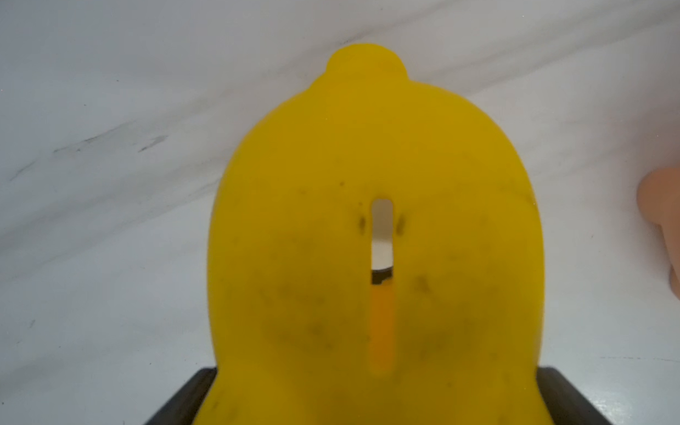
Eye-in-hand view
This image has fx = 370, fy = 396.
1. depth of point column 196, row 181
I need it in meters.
roughly 0.203 meters
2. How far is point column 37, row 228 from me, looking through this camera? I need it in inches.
roughly 8.6 inches
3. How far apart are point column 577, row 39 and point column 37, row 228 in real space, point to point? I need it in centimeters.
roughly 29.8 centimeters
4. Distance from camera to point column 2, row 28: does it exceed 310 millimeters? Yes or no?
no
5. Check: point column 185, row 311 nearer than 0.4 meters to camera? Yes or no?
yes
